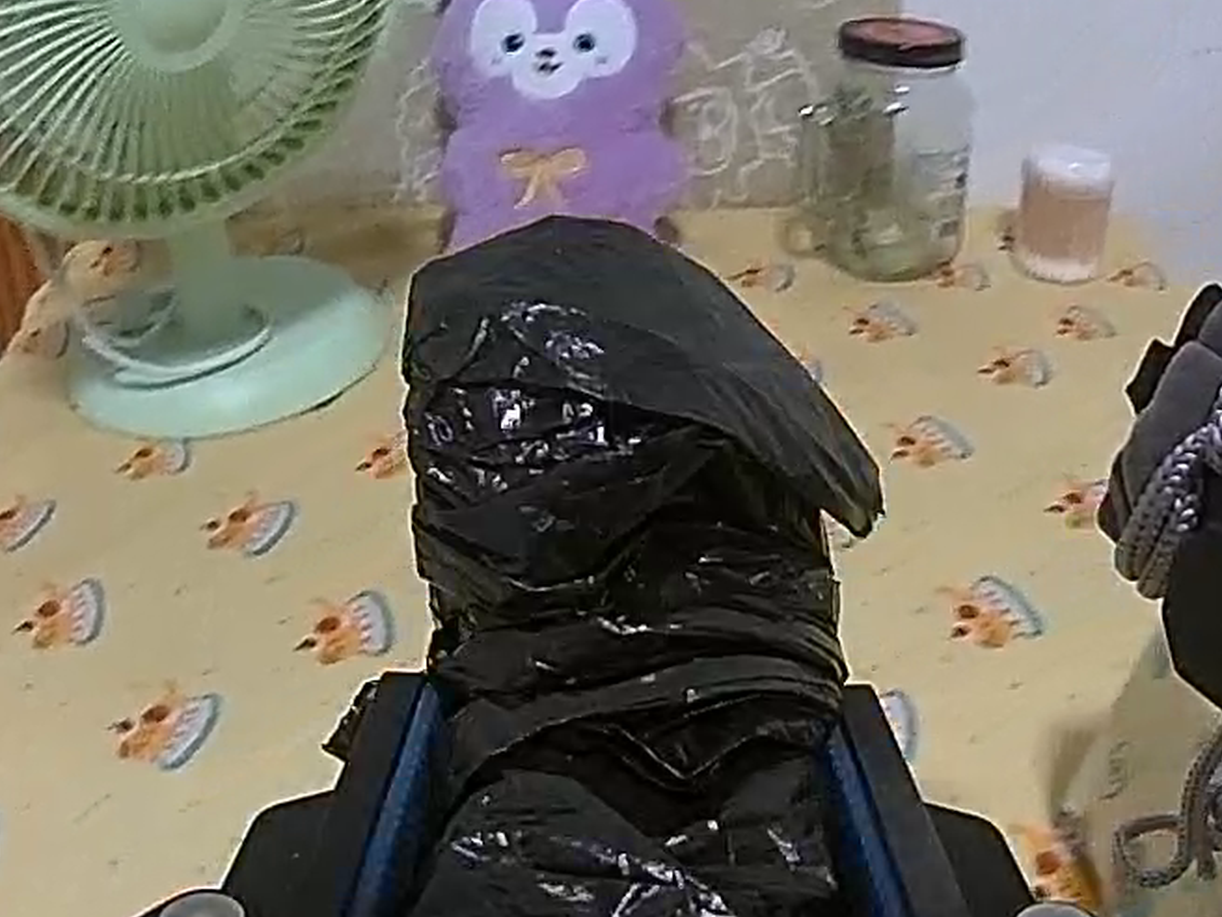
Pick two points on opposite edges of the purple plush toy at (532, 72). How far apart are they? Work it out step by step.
Real span ≈ 13.7 cm
Endpoints: (437, 78), (675, 63)
Span in pixels = √((675 − 437)² + (78 − 63)²) = 238 px
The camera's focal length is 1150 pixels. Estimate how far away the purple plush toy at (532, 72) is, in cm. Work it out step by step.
Distance = focal length × real span ÷ span in pixels = 1150 × 13.7 ÷ 238 = 66.2 cm
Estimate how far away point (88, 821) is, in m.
0.330
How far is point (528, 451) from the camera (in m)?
0.109
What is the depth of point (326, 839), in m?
0.086
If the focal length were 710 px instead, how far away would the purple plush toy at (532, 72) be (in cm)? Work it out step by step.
Distance = focal length × real span ÷ span in pixels = 710 × 13.7 ÷ 238 = 40.9 cm
